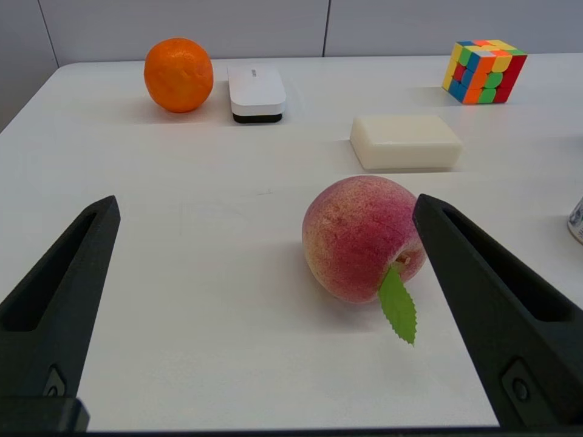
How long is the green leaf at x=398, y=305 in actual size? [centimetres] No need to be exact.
About 4 centimetres
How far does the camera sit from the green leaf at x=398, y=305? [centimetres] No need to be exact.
About 20 centimetres
